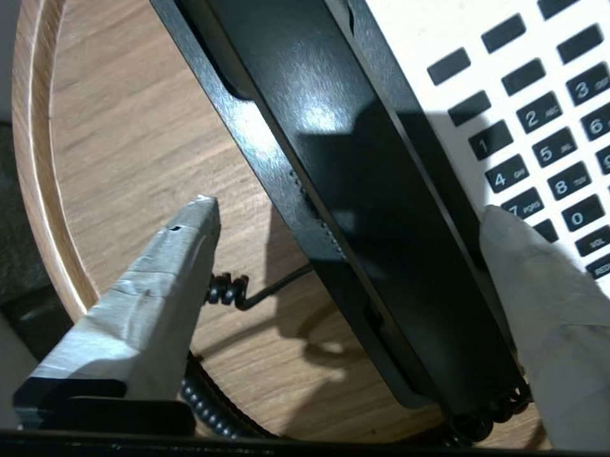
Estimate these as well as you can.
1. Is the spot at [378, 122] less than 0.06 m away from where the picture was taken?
no
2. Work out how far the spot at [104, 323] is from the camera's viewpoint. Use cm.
approximately 8.9 cm
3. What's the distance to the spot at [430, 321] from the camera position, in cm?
approximately 15.3 cm
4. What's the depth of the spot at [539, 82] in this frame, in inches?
approximately 6.2 in
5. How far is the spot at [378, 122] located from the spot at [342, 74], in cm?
approximately 1.9 cm
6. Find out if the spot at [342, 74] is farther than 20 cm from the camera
no
